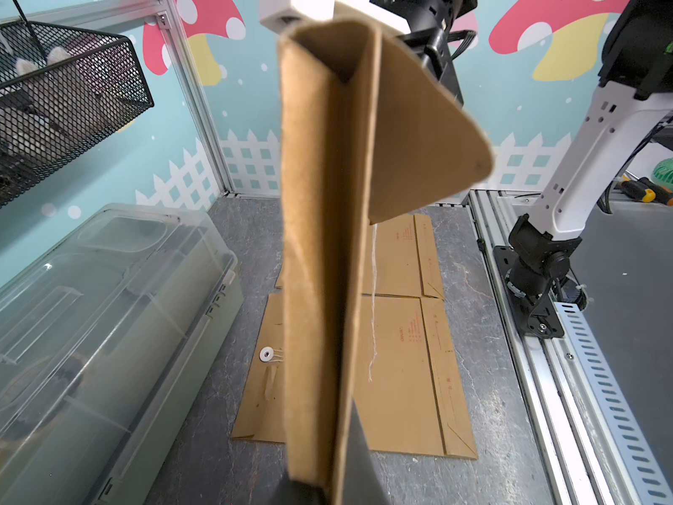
checking depth order, point <588, 52> or point <213, 438> nearer the camera?
[A] point <588, 52>
[B] point <213, 438>
Answer: [B]
Depth estimate for point <605, 175>, please.
[A] 26.4 centimetres
[B] 18.7 centimetres
[C] 52.6 centimetres
[D] 37.2 centimetres
Answer: [D]
How much farther from the viewer is point <522, 144> than point <203, 464>?
[A] 297.0 centimetres
[B] 29.4 centimetres
[C] 137.4 centimetres
[D] 63.5 centimetres
Answer: [B]
Estimate how far from the lens point <620, 374> is.
[A] 20.9 centimetres
[B] 44.1 centimetres
[C] 30.4 centimetres
[D] 14.4 centimetres
Answer: [B]
From where this photo was taken, how far away is point <173, 471>?
[A] 140.3 centimetres
[B] 38.4 centimetres
[C] 268.1 centimetres
[D] 73.5 centimetres
Answer: [B]
